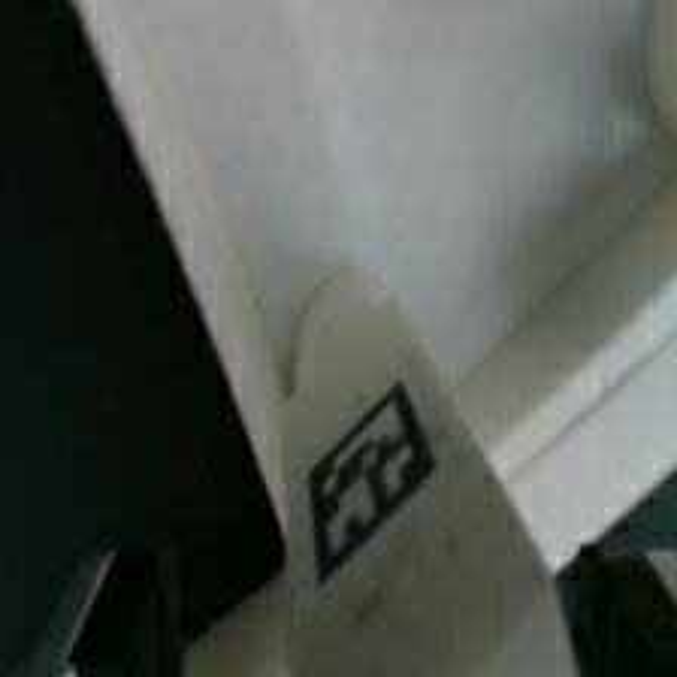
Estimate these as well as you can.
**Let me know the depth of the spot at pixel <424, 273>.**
about 14.2 cm

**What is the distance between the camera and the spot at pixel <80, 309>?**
about 13.2 cm

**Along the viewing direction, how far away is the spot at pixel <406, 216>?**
about 13.8 cm

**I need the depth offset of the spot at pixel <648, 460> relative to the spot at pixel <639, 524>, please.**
about -3.8 cm

